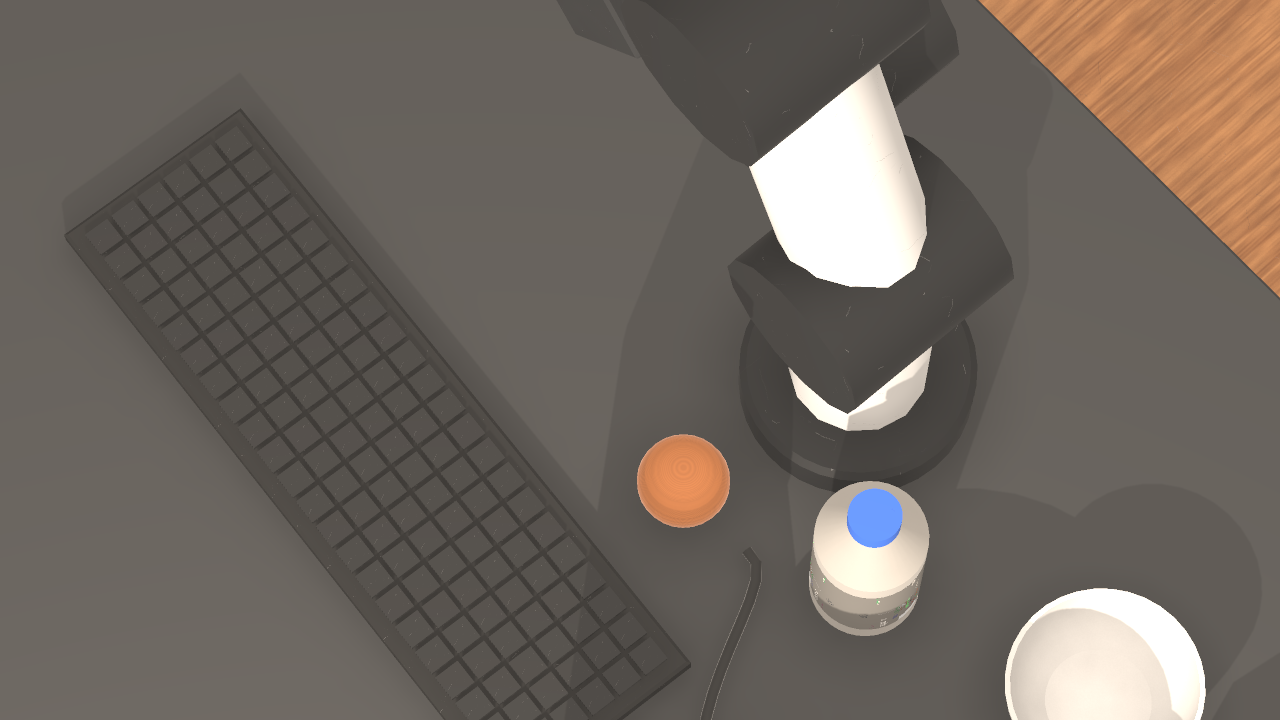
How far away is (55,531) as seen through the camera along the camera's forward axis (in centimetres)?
236.8

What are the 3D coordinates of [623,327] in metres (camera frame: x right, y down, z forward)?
(-0.010, -0.019, 2.404)

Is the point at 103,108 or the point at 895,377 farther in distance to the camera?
the point at 103,108

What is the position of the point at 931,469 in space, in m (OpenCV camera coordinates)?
(0.169, 0.064, 2.371)

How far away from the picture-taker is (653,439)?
2.382m

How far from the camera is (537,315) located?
2.407 m

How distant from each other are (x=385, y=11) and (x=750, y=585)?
42.2cm

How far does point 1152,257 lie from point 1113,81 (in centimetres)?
79.4

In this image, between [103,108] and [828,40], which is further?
[103,108]

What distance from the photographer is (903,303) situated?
2.158 m

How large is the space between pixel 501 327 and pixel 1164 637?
0.428 m

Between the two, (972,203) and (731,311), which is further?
(731,311)

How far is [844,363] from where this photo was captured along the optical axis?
215.3 centimetres

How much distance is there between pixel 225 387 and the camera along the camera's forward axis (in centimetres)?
237.7

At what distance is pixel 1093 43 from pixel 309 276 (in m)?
0.993

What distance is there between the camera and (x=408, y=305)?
2.410 metres

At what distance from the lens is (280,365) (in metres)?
2.381
